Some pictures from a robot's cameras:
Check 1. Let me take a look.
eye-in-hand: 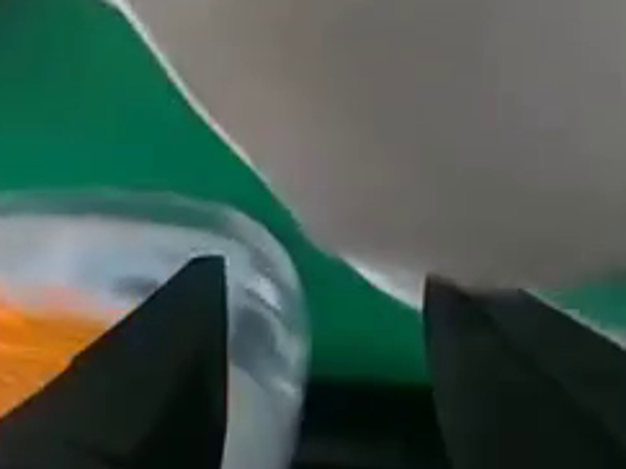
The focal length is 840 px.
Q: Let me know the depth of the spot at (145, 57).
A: 5.1 in from the camera.
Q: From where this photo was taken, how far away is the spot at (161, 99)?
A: I'd say 5.3 in.
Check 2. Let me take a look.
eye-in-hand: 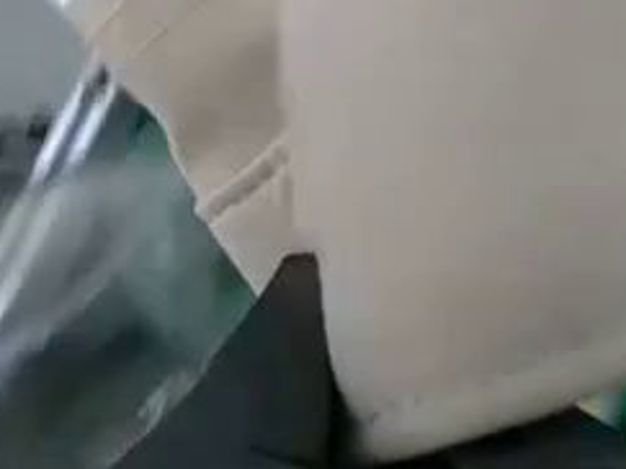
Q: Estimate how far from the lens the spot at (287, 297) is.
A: 3.4 in, roughly.
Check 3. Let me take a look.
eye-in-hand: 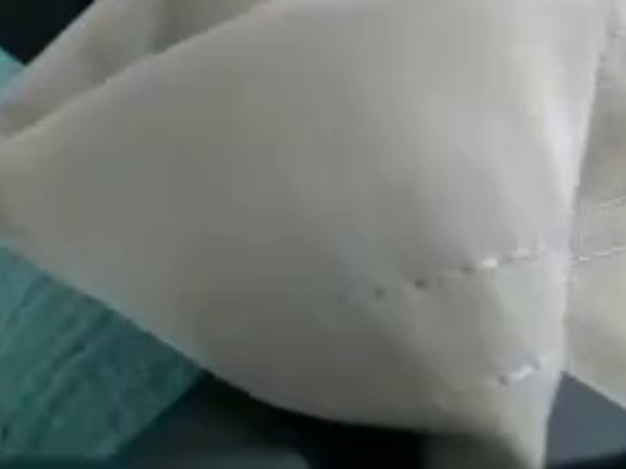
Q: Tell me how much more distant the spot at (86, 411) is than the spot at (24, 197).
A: 3.6 in, approximately.
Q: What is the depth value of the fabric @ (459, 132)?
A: It's 2.7 in away.
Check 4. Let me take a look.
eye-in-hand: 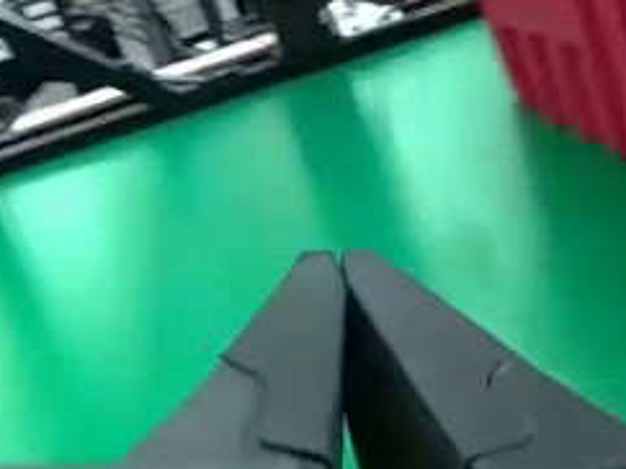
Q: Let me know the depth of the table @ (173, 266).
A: Somewhere near 20.9 in.
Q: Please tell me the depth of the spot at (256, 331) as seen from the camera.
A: Depth: 3.1 in.
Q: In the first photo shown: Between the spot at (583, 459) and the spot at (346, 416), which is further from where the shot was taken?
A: The spot at (346, 416) is deeper.
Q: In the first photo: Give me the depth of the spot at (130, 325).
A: It's 3.1 in away.
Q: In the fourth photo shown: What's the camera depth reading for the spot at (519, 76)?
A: Around 21.2 in.
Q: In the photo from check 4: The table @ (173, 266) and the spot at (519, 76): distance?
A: Roughly 10.0 in.
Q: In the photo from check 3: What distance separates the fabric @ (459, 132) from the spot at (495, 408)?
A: Around 0.8 in.
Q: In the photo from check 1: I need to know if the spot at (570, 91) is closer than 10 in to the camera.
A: yes
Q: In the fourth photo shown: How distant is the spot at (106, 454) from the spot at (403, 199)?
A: Best guess: 8.9 in.
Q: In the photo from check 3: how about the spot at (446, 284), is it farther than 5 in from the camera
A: no
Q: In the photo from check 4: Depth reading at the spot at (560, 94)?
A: The spot at (560, 94) sits about 19.5 in away.
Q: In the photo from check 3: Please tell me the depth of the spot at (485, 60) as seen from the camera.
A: Close to 2.7 in.
